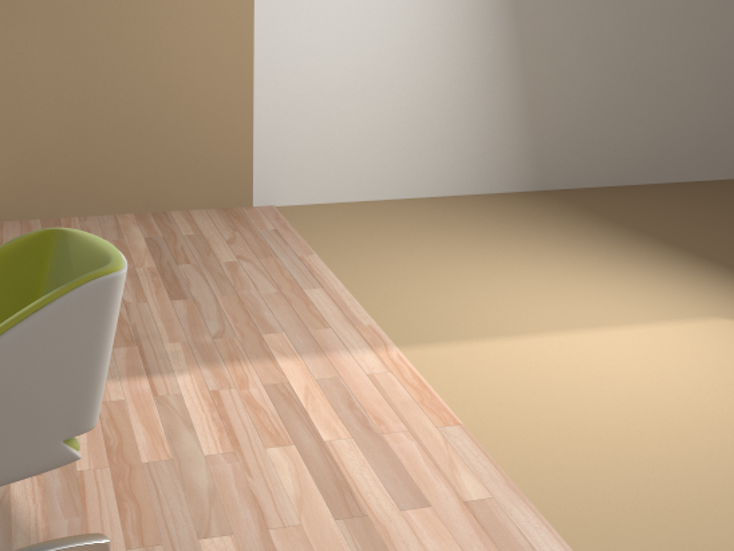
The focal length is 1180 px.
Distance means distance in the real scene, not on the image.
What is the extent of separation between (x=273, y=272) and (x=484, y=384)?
1284mm

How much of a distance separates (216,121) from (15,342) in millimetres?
3454

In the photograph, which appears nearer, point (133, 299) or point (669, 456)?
point (669, 456)

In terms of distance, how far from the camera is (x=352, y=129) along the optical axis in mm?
5810

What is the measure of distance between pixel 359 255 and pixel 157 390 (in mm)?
1551

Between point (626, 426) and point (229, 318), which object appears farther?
point (229, 318)

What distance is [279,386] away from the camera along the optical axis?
3.80 meters

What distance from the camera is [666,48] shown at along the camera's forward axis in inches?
244

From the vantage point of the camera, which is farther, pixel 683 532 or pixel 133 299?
pixel 133 299

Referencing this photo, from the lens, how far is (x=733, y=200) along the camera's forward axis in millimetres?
6135

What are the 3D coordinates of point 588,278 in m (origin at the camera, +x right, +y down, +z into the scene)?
(0.91, 0.01, 4.89)

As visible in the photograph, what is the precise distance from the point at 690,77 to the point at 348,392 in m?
3.41

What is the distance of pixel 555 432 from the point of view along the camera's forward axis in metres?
3.55

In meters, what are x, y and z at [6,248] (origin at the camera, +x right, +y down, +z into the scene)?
(-0.77, -0.06, 2.53)

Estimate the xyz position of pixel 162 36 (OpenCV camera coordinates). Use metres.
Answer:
(-0.95, -1.10, 5.38)

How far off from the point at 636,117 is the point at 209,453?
3.70 m

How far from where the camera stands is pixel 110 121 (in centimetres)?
544

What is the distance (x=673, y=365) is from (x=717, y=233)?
169 centimetres

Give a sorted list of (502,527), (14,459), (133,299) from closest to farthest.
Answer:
(14,459) < (502,527) < (133,299)

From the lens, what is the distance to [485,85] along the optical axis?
5.95m

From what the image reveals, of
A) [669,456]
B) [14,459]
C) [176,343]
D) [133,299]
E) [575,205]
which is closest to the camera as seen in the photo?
[14,459]

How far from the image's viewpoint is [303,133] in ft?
18.8

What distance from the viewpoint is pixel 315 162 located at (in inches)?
229
